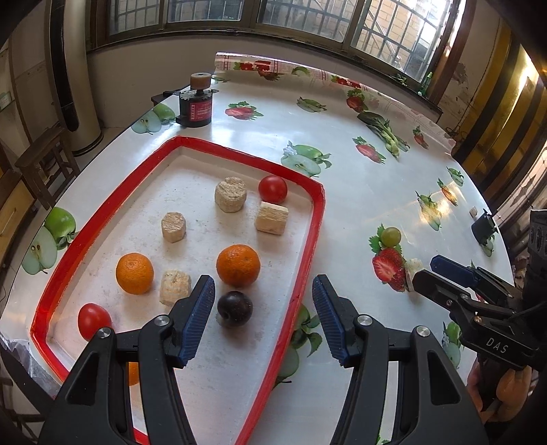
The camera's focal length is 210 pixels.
is the block at <270, 220> thinner than 5 centimetres across
(Y/N)

Y

Tell me the distance from the viewpoint to the red tomato at <272, 187>.

~22.4 centimetres

Looking at this photo, what's the depth of the block at <270, 220>?

~20.0 centimetres

